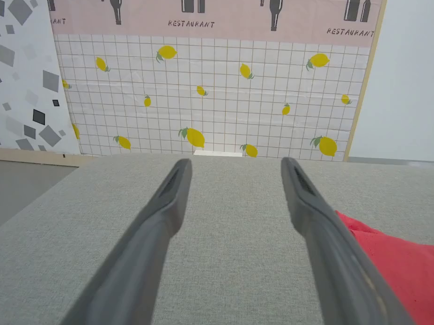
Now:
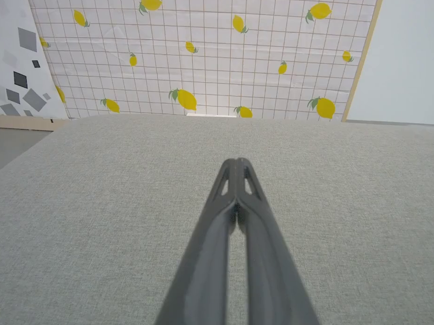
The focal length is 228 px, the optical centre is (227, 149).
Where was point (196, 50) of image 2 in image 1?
[206, 93]
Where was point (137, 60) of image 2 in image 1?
[151, 101]
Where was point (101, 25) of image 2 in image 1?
[120, 70]
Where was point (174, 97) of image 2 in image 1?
[184, 135]
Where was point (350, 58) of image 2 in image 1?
[349, 101]
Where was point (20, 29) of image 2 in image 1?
[44, 72]
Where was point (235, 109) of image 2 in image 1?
[241, 146]
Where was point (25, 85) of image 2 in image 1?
[42, 122]
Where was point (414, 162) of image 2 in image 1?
[415, 201]
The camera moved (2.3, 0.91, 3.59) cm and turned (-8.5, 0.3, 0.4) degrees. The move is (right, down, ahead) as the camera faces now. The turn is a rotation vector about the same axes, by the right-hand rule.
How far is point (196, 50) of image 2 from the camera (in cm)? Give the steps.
In image 1: (206, 93)
Lens distortion: small
With the camera's turn undone = (206, 93) rotated by (8.5, -0.3, -0.4) degrees = (203, 56)
Parallax in x = 203 - 196 = 7 px, too small to triangulate
Depth by eye ≈ 86.9 cm
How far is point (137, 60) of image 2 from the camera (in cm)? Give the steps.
In image 1: (151, 101)
Lens distortion: small
With the camera's turn undone = (151, 101) rotated by (8.5, -0.3, -0.4) degrees = (146, 65)
Parallax in x = 146 - 137 = 9 px, too small to triangulate
Depth by eye ≈ 90.2 cm
